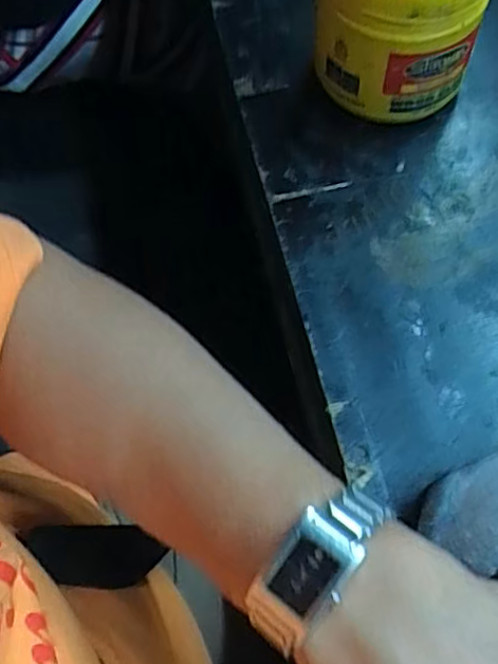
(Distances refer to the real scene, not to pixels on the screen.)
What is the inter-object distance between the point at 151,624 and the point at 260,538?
160 mm

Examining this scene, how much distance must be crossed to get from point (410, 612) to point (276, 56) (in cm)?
36.3

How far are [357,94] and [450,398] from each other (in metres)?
0.18

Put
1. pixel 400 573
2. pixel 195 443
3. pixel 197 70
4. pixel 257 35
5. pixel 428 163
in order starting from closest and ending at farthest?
pixel 400 573
pixel 195 443
pixel 428 163
pixel 257 35
pixel 197 70

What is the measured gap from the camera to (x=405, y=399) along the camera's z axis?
338 millimetres

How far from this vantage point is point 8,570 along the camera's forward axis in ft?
0.76

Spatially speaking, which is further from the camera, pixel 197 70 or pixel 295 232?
pixel 197 70

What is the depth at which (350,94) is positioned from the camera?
38.9 centimetres

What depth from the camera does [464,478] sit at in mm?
299

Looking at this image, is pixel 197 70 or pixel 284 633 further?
pixel 197 70

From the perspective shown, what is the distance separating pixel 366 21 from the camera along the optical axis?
341 mm

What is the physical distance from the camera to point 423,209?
0.39 meters

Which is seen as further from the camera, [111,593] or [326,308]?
[326,308]

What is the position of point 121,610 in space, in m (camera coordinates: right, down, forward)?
(-0.062, 0.136, 0.321)

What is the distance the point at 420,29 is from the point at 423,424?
0.20 meters

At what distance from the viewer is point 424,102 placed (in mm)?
387

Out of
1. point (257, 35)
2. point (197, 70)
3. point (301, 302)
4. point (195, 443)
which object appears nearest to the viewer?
point (195, 443)

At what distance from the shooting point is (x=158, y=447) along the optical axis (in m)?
0.23

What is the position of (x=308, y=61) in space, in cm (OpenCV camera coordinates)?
(3.8, -17.1, 42.6)

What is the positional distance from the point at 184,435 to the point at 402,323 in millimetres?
173

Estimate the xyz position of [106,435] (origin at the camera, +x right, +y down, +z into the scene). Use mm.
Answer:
(-51, 37, 238)

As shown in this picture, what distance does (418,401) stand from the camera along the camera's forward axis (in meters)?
0.34

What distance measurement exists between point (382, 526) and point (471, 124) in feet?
0.97
